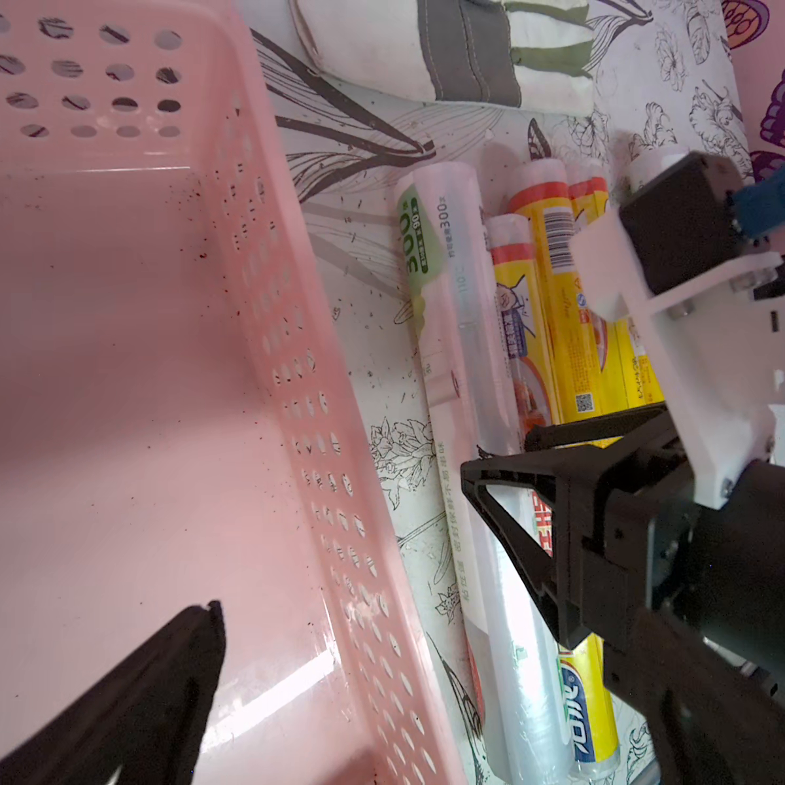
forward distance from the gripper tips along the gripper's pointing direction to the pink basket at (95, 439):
3 inches
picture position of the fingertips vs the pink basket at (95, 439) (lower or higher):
lower
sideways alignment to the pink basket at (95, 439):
left: 5 inches
